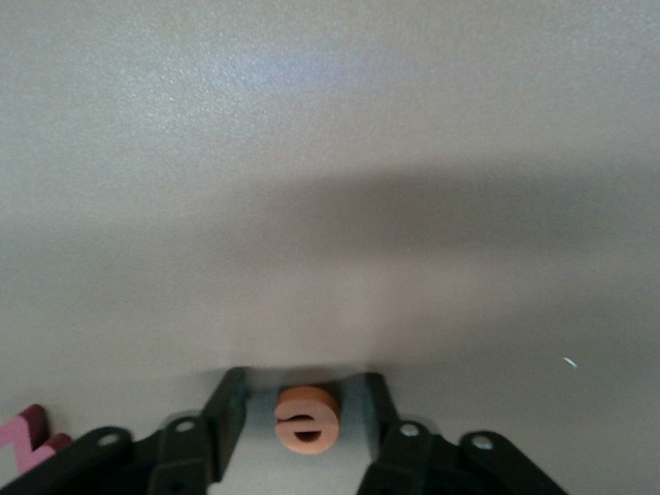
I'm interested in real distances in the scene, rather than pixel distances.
the spot at column 348, row 393 ↔ the spot at column 159, row 246 distance: 9 centimeters
the spot at column 344, row 157 ↔ the spot at column 152, row 384 distance: 12 centimeters
the spot at column 216, row 266 ↔ the spot at column 309, row 441 distance: 8 centimeters
the spot at column 159, row 246 depth: 15 centimeters
nearest to cam (the spot at column 152, row 384|the spot at column 83, row 24): the spot at column 83, row 24
less depth (the spot at column 344, row 157 vs the spot at column 348, row 393): the spot at column 344, row 157
the spot at column 216, row 266 depth: 15 centimeters
